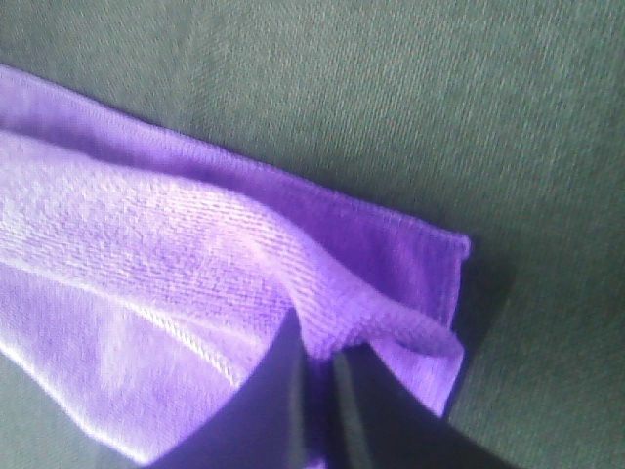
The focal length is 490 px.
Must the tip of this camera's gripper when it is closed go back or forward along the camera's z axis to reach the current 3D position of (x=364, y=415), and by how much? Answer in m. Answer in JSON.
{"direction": "back", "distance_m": 0.048}

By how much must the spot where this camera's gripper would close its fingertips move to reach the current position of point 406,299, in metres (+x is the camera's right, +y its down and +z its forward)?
(0.028, -0.006, 0.029)

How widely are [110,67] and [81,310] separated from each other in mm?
100

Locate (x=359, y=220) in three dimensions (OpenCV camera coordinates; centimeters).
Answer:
(1.5, 0.1, 15.6)

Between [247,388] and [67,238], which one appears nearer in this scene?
[247,388]

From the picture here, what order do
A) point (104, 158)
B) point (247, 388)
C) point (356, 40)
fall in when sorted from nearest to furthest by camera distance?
point (247, 388), point (356, 40), point (104, 158)

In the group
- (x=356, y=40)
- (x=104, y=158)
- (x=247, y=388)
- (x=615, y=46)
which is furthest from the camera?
(x=104, y=158)

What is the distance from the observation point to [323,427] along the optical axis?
100mm

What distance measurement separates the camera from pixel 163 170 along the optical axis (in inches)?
7.26

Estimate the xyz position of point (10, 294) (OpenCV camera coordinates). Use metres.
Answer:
(-0.129, 0.033, 0.211)

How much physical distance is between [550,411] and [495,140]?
8.1 cm

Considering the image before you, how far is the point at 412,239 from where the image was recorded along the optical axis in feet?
0.49

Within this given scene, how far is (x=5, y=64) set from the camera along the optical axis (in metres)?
0.23

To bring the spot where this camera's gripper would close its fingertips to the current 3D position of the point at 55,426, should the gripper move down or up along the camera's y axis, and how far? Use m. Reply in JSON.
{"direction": "down", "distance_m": 0.063}

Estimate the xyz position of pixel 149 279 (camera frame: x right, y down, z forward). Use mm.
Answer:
(-53, 20, 159)

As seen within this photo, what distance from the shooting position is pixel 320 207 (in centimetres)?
16.2

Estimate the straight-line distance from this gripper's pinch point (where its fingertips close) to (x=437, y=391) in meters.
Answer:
0.05

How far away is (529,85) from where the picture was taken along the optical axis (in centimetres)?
14.3

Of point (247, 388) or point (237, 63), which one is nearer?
point (247, 388)

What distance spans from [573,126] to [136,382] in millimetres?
174

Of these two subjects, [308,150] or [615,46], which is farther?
[308,150]

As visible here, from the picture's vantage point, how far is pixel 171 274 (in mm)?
156

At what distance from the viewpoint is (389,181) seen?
0.522 feet

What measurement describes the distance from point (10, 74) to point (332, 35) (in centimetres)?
14.7

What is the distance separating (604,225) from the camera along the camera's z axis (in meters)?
0.14

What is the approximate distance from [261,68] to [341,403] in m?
0.13

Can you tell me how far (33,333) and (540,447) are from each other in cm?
19.5
